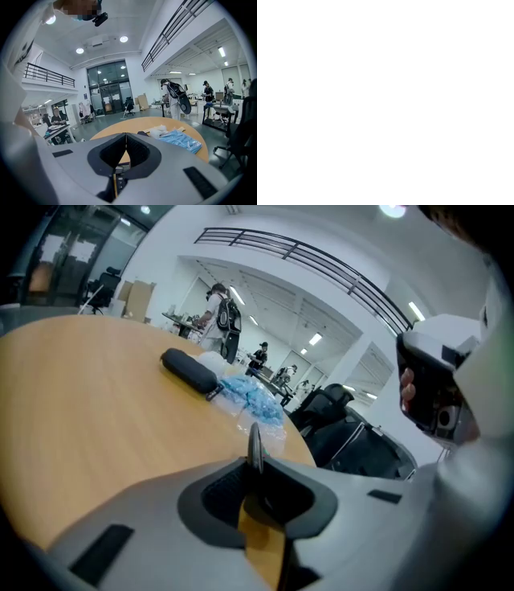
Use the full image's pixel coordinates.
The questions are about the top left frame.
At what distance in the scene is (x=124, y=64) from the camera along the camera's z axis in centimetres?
454.7

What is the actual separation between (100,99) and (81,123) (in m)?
2.294

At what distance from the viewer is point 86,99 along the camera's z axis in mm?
4195

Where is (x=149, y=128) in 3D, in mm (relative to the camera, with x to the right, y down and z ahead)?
(215, 269, 574)

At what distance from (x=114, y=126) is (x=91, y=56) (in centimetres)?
545.1

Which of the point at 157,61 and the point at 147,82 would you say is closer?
the point at 157,61

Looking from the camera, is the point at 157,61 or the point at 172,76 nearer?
the point at 157,61

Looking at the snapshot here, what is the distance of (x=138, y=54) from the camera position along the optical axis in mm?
4381

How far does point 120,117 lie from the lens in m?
3.584

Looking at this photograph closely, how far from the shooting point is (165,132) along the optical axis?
1.341 ft

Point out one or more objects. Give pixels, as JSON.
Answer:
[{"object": "calculator", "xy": [117, 172]}]

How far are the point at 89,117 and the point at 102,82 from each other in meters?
2.835

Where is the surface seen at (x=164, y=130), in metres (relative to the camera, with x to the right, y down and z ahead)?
(0.297, 0.228, 0.427)

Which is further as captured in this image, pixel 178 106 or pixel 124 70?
pixel 124 70

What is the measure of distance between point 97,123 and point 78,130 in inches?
43.52

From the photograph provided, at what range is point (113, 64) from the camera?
4.458m

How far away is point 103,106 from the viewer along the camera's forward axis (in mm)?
4581

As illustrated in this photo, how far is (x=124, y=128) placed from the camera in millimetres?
706
